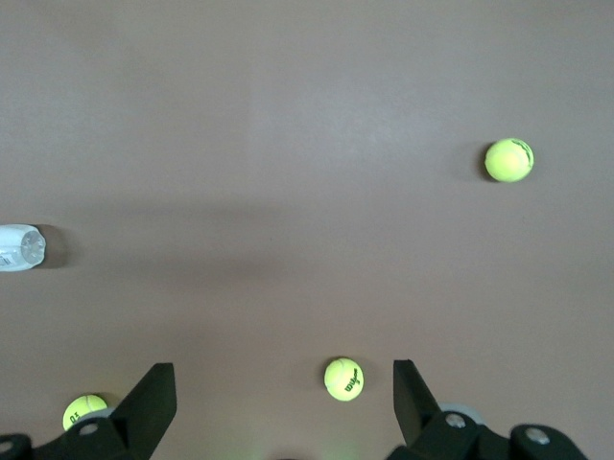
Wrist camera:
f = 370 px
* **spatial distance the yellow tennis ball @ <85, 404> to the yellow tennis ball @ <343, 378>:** 46cm
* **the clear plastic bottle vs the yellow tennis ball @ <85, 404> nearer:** the clear plastic bottle
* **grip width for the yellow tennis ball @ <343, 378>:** 7cm
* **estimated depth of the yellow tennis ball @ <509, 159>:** 56cm
